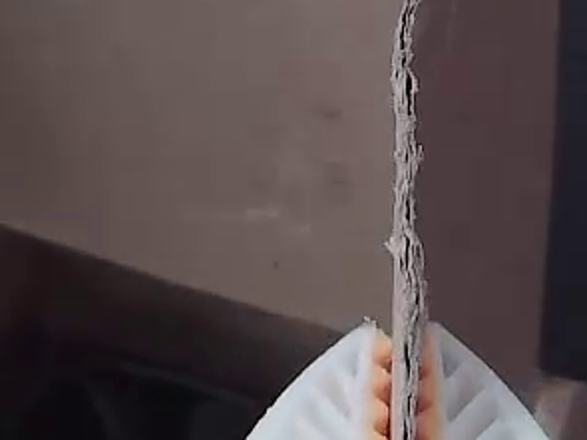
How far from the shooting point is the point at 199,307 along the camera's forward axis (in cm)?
31.2

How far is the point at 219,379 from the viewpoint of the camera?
0.298 m

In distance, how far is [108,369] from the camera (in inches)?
11.67

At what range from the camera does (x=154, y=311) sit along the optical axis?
0.316 meters

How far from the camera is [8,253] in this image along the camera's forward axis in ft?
1.004

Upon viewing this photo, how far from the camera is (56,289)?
0.324 m

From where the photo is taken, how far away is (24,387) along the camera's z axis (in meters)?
0.304

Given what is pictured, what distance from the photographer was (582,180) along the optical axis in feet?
0.949

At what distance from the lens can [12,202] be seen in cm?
24.2
